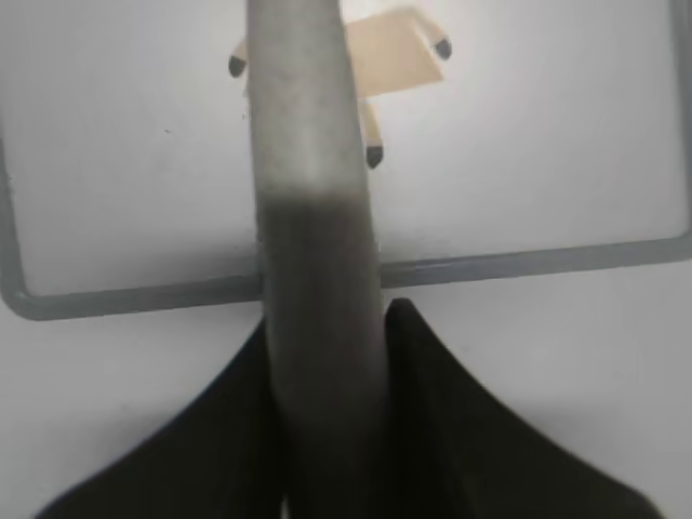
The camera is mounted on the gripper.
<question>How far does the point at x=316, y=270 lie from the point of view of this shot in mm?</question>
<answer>Roughly 82 millimetres.</answer>
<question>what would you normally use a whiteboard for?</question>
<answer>writing or drawing on</answer>
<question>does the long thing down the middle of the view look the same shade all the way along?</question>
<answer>no, it's a lighter grey toward the top and gets darker lower down.</answer>
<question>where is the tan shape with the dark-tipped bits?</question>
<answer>it's on the white surface inside the grey border, partly behind the long grey thing in front.</answer>
